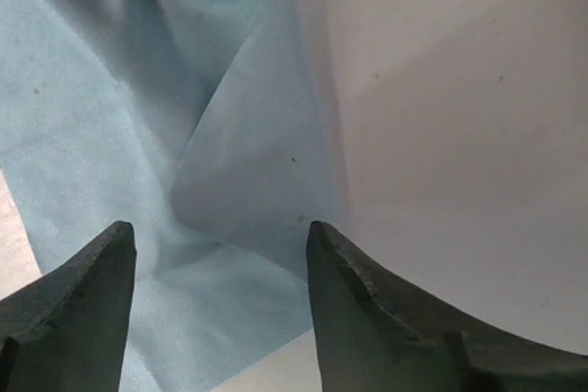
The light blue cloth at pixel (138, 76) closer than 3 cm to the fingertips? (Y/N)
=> N
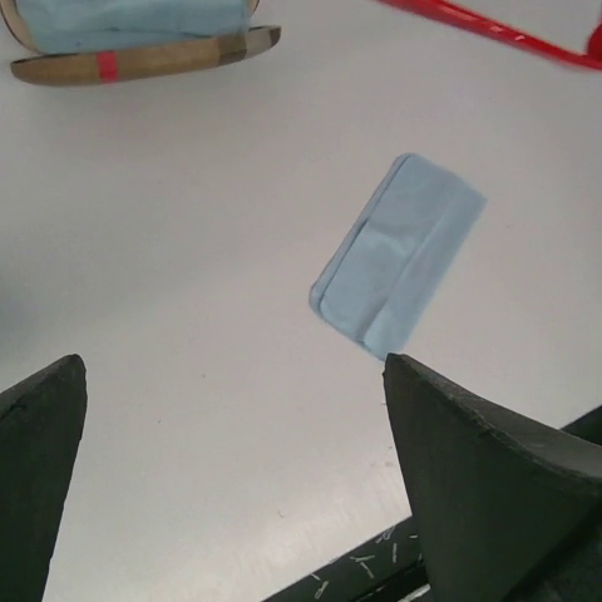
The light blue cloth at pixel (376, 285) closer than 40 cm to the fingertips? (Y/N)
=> Y
